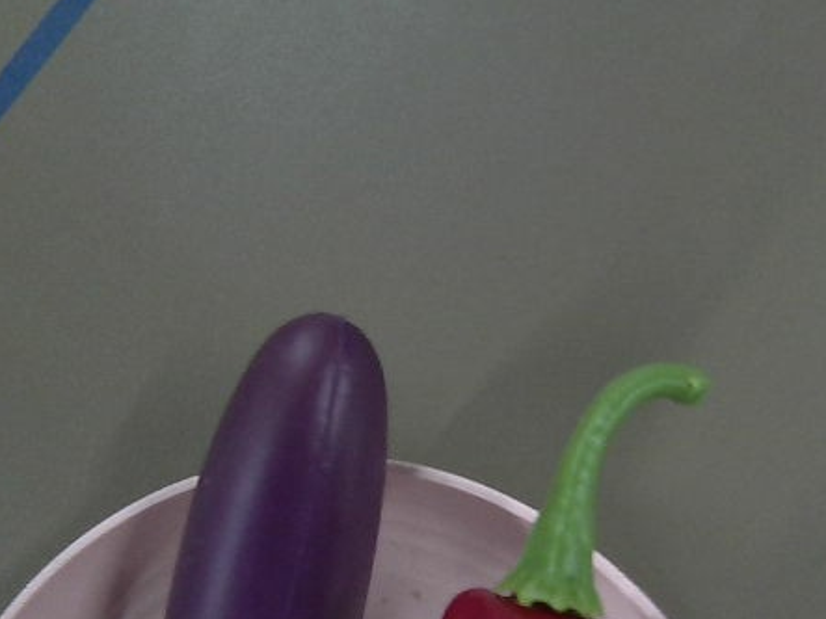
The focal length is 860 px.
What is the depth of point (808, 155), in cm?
23.0
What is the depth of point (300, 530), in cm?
16.7
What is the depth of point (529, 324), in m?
0.23
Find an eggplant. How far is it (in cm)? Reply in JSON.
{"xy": [281, 528], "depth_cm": 16.7}
